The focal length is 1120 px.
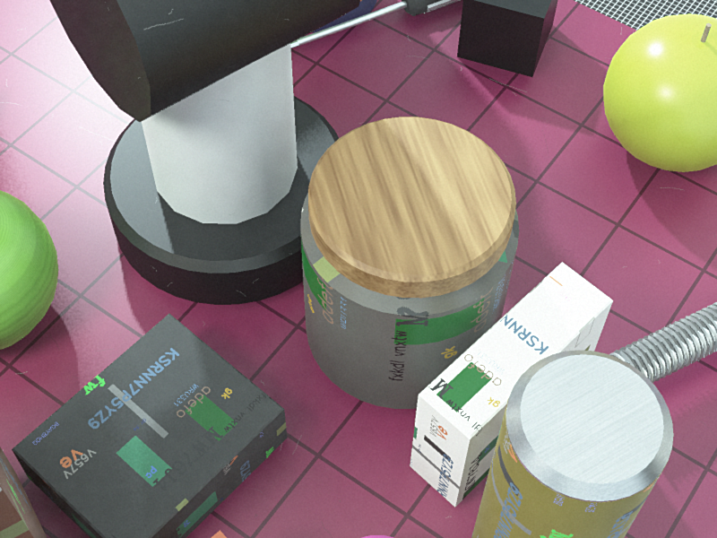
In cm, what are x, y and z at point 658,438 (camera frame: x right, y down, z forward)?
(9.3, 5.3, 34.9)

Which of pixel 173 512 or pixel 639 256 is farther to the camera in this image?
pixel 639 256

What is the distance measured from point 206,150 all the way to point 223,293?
0.255 feet

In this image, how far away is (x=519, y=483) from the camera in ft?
1.178

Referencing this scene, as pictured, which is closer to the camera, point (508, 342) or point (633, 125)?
point (508, 342)

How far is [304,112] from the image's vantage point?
21.83 inches

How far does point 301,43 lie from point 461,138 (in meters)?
0.192

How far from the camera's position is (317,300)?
0.460 metres

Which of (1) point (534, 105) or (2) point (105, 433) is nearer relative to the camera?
(2) point (105, 433)

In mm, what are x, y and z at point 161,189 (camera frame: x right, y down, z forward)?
(-91, -37, 518)

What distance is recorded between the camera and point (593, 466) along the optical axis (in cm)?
34.4

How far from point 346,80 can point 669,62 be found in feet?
0.577

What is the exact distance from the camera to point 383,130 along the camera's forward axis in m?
0.456

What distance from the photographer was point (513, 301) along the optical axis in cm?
53.5

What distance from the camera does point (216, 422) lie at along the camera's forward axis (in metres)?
0.465

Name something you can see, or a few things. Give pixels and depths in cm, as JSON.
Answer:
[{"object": "box", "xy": [490, 376], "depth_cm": 43.5}, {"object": "jar", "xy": [404, 255], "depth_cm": 42.2}]

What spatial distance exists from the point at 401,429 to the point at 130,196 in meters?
0.166

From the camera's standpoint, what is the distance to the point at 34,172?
0.576 metres
